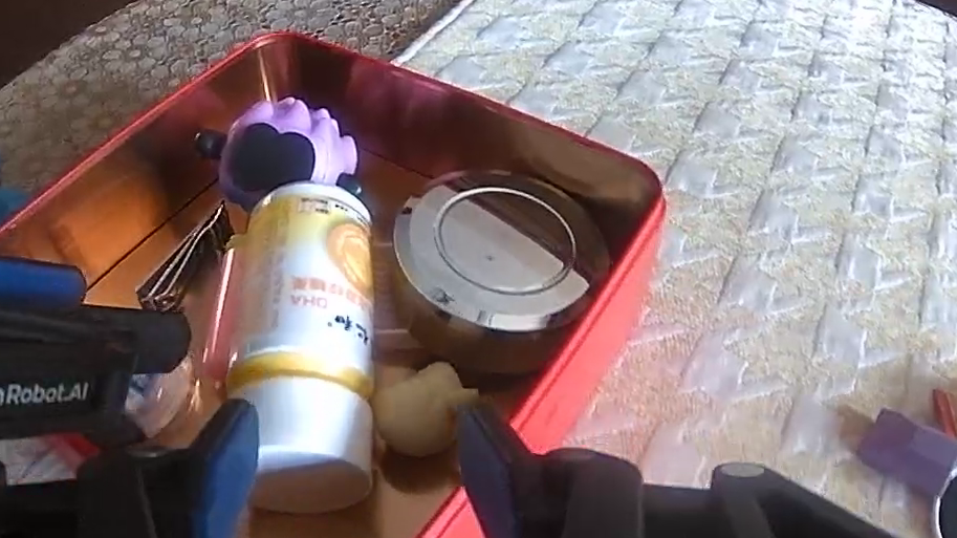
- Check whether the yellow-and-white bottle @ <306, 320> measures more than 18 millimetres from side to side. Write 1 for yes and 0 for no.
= 1
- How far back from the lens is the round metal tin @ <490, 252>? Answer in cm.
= 26
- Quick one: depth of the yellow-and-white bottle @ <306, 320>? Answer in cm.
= 23
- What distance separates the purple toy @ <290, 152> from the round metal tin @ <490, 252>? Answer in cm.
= 8
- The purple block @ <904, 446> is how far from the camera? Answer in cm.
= 21
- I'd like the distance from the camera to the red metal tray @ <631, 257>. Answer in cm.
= 22
